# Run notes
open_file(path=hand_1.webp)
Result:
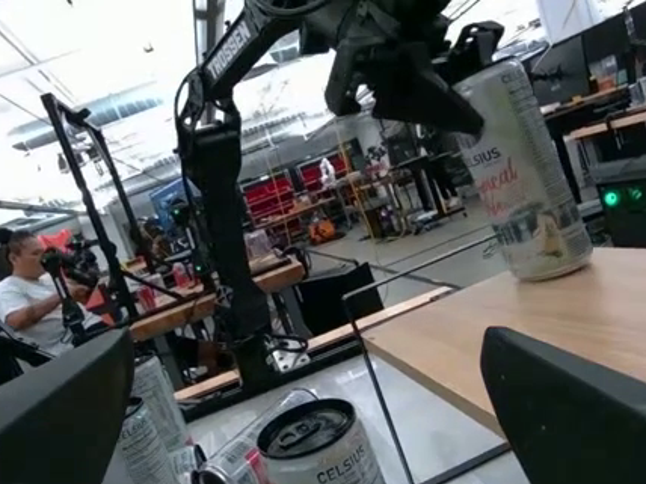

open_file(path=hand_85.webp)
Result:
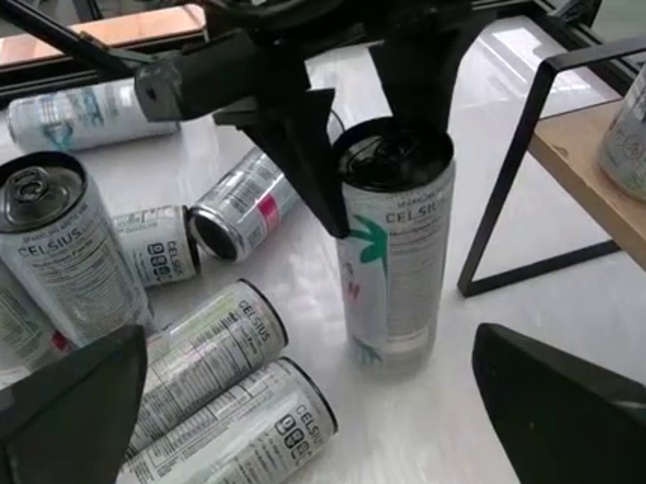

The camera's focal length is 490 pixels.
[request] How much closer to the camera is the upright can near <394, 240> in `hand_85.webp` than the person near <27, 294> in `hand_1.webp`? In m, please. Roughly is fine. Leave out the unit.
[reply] 2.2
